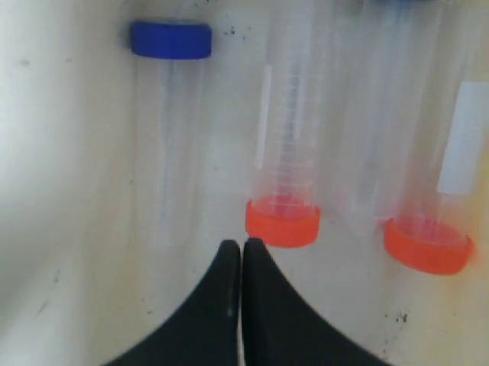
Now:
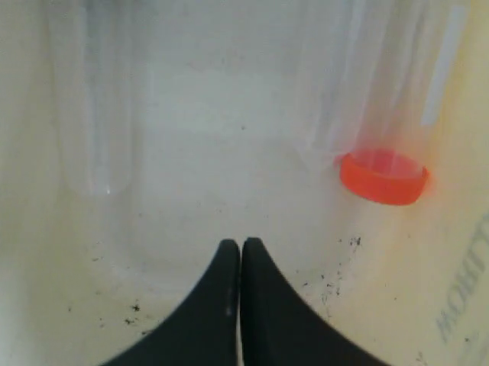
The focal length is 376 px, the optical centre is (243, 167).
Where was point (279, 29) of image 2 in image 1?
[326, 108]
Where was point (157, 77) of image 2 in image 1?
[219, 144]
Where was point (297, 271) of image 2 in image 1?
hidden
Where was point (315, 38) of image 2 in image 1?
[358, 116]
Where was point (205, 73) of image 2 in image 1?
[261, 142]
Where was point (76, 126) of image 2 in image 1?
[149, 183]
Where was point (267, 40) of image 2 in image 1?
[316, 116]
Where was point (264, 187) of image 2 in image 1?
[310, 248]
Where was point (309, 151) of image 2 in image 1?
[353, 216]
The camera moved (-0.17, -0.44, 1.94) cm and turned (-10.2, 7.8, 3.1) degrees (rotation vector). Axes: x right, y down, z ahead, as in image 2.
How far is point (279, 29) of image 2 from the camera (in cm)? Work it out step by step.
In image 1: (326, 108)
Lens distortion: small
Corrected for the turn = (326, 108) rotated by (10.2, -7.8, -3.1) degrees = (271, 35)
Shift in x = 271 − 279 = -8 px, too small to triangulate
Depth by eye ≈ 15.7 cm
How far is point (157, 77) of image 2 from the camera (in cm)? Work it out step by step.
In image 1: (219, 144)
Lens distortion: small
Corrected for the turn = (219, 144) rotated by (10.2, -7.8, -3.1) degrees = (162, 77)
Shift in x = 162 − 157 = 5 px, too small to triangulate
Depth by eye ≈ 16.5 cm
